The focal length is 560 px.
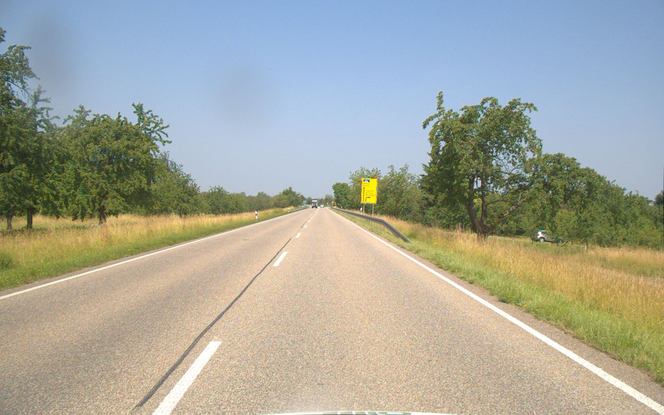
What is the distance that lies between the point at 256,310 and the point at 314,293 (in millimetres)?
1760

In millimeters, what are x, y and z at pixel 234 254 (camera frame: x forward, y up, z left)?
(16570, -1433, 3037)

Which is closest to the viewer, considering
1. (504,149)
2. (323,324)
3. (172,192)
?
(323,324)

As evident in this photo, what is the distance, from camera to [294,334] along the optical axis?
657 cm

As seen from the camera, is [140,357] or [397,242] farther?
[397,242]

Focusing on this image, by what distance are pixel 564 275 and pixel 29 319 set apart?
1037 centimetres

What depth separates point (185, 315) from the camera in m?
7.61

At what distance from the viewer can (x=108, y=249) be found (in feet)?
58.2

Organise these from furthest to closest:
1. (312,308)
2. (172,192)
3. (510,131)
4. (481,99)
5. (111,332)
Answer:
(172,192) → (481,99) → (510,131) → (312,308) → (111,332)

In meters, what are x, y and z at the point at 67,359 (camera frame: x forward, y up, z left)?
(5.34, -1.41, 2.58)

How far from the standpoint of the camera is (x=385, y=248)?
20178mm

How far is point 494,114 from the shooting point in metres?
25.1

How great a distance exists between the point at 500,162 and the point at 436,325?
21.1 metres

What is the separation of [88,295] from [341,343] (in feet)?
16.6

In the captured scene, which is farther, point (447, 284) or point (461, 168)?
point (461, 168)

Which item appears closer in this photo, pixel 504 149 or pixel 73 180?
pixel 504 149

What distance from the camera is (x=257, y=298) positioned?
8.98 meters

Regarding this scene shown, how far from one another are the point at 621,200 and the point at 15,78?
6885 cm

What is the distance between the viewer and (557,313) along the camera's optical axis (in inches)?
306

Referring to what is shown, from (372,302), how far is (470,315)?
161 centimetres

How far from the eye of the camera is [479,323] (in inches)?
291

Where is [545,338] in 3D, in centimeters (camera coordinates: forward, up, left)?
(655, -150, -244)

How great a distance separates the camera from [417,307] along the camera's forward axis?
8.48 m
